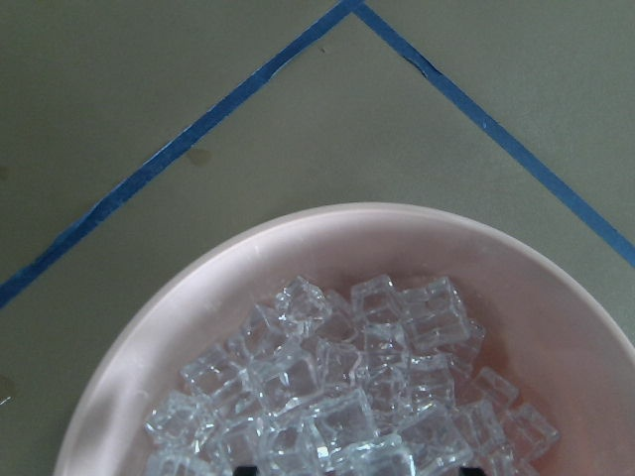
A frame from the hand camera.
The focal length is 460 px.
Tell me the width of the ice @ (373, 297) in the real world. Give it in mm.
21 mm
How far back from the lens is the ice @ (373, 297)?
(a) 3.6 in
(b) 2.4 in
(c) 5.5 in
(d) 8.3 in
(d) 8.3 in
